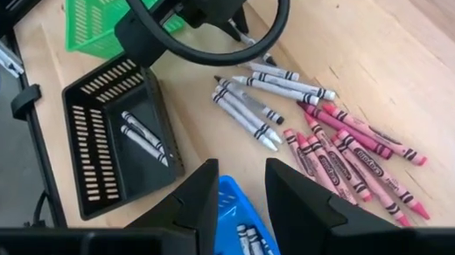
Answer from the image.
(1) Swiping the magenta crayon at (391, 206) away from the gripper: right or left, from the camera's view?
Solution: right
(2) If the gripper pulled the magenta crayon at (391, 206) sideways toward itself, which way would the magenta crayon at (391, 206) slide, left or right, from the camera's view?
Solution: left
